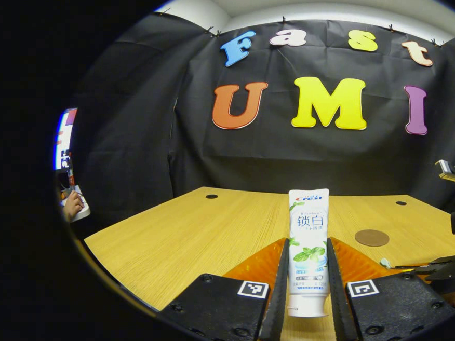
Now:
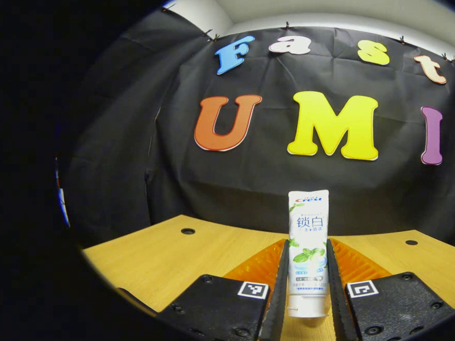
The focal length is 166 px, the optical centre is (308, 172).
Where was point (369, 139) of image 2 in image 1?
[358, 113]
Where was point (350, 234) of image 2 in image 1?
[346, 195]
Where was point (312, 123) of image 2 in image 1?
[311, 102]
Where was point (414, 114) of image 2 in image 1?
[398, 92]
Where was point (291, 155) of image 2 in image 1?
[294, 127]
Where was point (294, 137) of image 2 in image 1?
[297, 114]
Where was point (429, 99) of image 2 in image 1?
[414, 80]
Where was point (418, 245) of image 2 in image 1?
[407, 206]
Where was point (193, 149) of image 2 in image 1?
[212, 129]
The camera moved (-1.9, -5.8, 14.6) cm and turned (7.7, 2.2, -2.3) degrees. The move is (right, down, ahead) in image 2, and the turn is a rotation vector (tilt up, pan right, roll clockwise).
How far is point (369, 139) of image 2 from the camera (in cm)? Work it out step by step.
Match in image 1: (358, 113)
Lens distortion: too large to triangulate
Estimated depth ≈ 59.0 cm
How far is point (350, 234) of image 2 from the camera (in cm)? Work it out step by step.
Match in image 1: (346, 195)
Lens distortion: too large to triangulate
Estimated depth ≈ 59.8 cm
